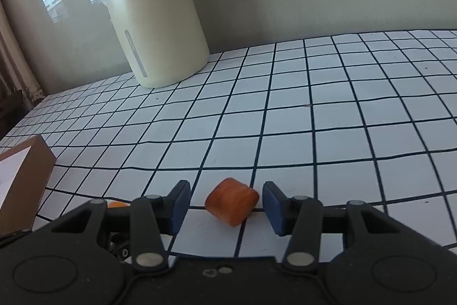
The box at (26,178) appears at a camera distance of 22.4 centimeters.
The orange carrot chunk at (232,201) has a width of 2.8 centimeters.
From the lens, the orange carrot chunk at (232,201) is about 15.2 centimeters away.
